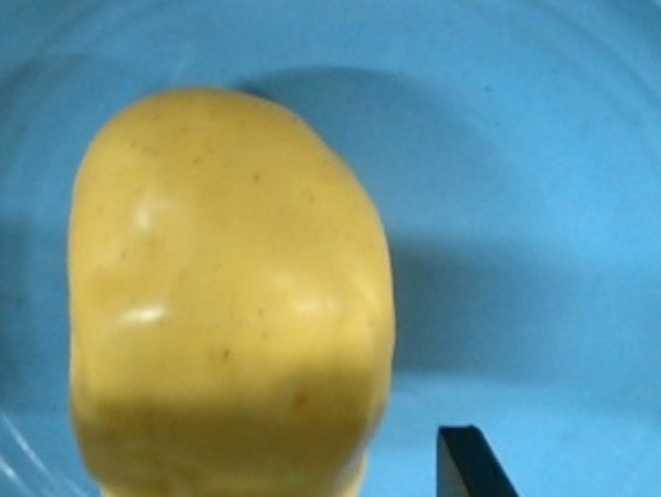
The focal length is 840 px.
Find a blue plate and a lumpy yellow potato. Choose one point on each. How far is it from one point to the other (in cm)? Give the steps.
Blue plate: at (623, 251), depth ≈ 16.5 cm
Lumpy yellow potato: at (230, 258), depth ≈ 14.3 cm
Difference across the image ≈ 7.8 cm
Depth difference = 16.5 - 14.3 = 2.2 cm
Straight-line distance = √(difference across the image² + depth difference²) = √(7.8² + 2.2²) = 8.1 cm
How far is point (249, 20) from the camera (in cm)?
16.3
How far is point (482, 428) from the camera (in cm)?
18.6
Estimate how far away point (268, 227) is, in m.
0.145
